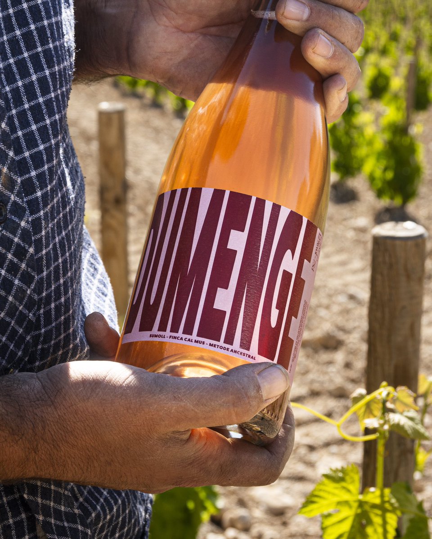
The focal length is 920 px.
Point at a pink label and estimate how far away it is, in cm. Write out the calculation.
Pixel: (226, 276)
Opposite edges: (140, 267), (312, 286)
Apparent size = √((312 - 140)² + (286 - 267)²) = 173 px
Physical size ≈ 8.7 cm
Distance = focal length · physical size / apparent size = 920 · 8.7 / 173 = 46.3 cm
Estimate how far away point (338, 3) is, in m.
0.511
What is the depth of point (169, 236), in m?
0.480
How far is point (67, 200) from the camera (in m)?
0.462
